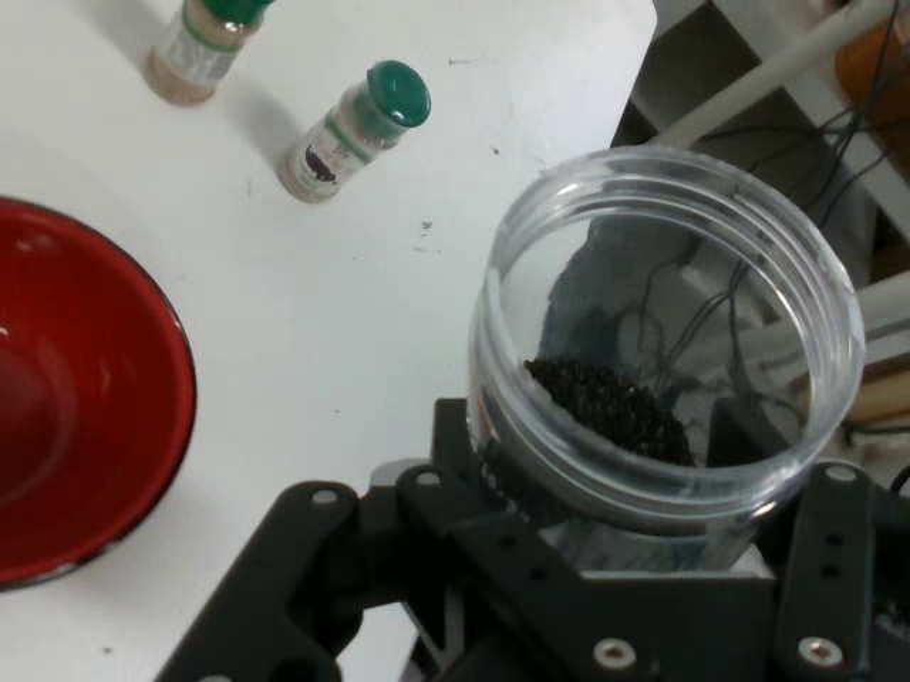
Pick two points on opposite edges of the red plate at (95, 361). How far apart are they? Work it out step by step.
Real size ≈ 13.2 cm
Edges: (98, 233), (98, 554)
Size in pixels = 554 − 233 = 321 px
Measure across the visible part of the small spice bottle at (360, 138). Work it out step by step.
Real size ≈ 3.3 cm
Edges: (332, 109), (376, 156)
Size in pixels = √((376 − 332)² + (156 − 109)²) = 64 px
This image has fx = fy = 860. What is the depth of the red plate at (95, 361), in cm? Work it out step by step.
Distance from the camera = focal length × real size / size in pixels = 860 × 13.2 / 321 = 35.4 cm
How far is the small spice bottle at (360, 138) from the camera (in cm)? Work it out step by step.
Distance from the camera = focal length × real size / size in pixels = 860 × 3.3 / 64 = 44.3 cm
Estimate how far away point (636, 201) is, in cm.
18.1
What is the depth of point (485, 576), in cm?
11.0
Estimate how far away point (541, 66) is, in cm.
68.3
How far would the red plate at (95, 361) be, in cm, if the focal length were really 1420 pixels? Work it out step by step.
Distance from the camera = focal length × real size / size in pixels = 1420 × 13.2 / 321 = 58.4 cm
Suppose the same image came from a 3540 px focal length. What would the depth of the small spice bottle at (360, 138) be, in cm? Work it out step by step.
Distance from the camera = focal length × real size / size in pixels = 3540 × 3.3 / 64 = 182.5 cm
